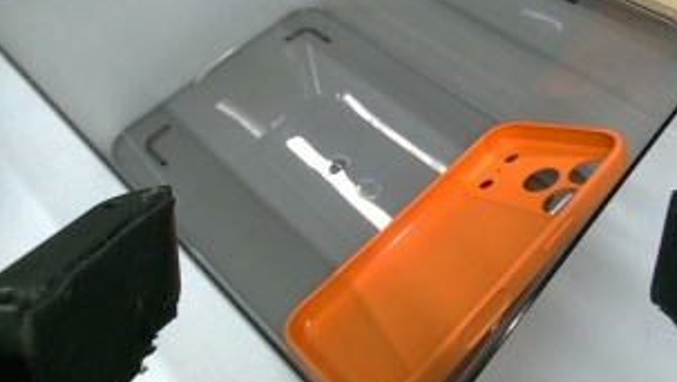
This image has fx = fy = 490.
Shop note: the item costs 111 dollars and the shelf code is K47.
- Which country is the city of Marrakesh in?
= Marrakesh is in Morocco.
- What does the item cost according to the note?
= The item costs 111 dollars.
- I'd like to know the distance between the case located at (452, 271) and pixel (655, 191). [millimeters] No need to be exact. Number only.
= 118
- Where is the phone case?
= It is inside the see-through grey plastic box.
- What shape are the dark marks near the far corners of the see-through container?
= They are bent like the letter L.
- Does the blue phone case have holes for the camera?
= Yes, but it's orange, not blue.
